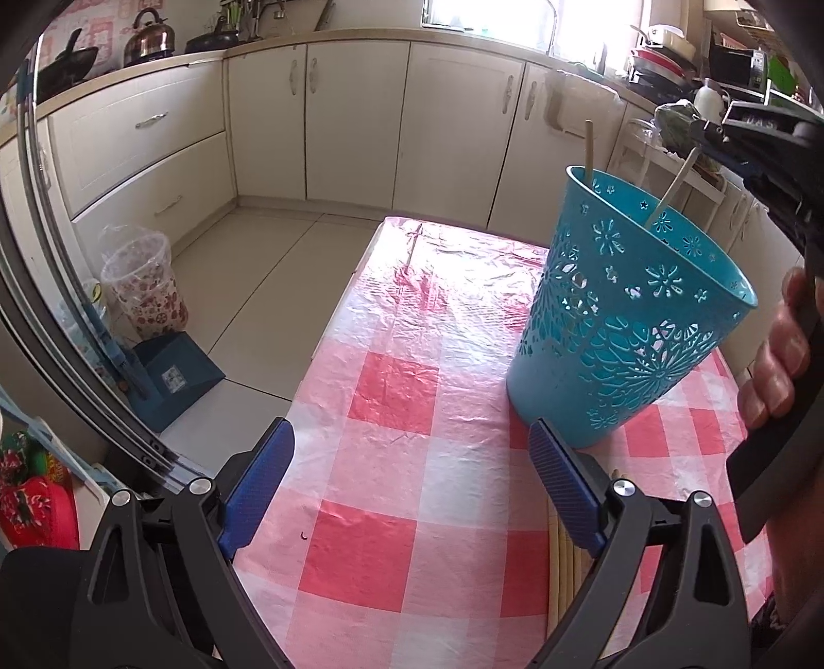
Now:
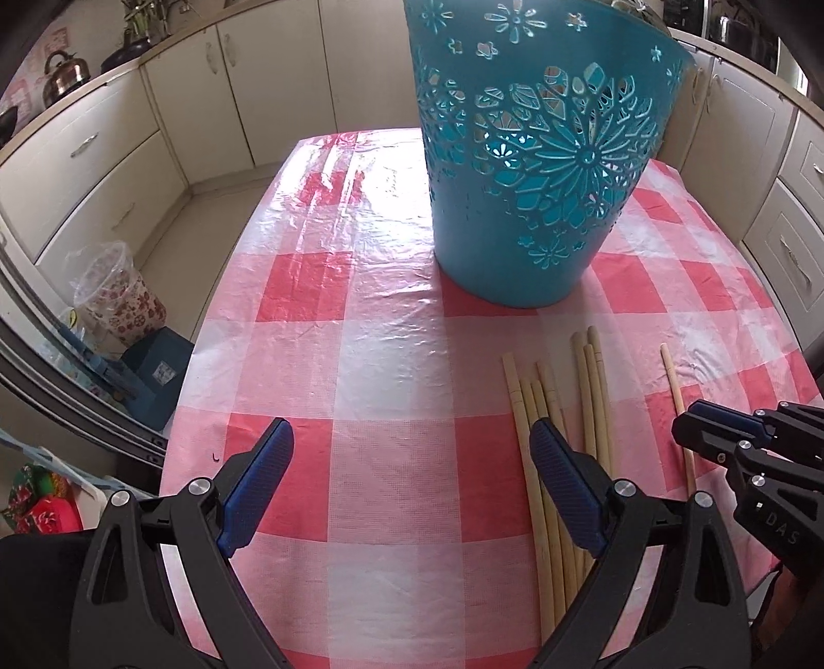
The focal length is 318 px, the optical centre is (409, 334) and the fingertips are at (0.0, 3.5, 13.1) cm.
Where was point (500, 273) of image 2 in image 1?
[562, 424]
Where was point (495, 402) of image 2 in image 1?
[537, 522]
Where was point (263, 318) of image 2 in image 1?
[355, 415]
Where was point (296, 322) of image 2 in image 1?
[388, 428]
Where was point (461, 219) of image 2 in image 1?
[550, 383]
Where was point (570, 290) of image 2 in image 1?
[603, 437]
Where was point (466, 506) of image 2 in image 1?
[506, 593]
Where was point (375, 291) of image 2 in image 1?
[457, 414]
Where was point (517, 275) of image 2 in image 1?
[572, 427]
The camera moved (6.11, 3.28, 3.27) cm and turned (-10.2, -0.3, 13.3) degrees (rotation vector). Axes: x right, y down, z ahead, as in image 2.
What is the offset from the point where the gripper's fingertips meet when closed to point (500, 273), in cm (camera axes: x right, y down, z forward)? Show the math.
In image 1: (562, 424)
Lens distortion: too large to triangulate
Depth by eye ≈ 15.5 cm
Right of the camera ≈ 4.6 cm
Down from the camera ≈ -3.1 cm
Offset = (right, down, depth) - fingertips = (4.6, -3.1, 15.5) - (0.0, 3.5, 13.1) = (4.6, -6.6, 2.4) cm
Between the fingers? no
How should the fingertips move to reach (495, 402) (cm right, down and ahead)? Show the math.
In image 1: (537, 522)
Lens distortion: too large to triangulate
Depth by eye ≈ 14.4 cm
Right of the camera ≈ 4.1 cm
Down from the camera ≈ 3.2 cm
Offset = (right, down, depth) - fingertips = (4.1, 3.2, 14.4) - (0.0, 3.5, 13.1) = (4.1, -0.3, 1.3) cm
Between the fingers? maybe
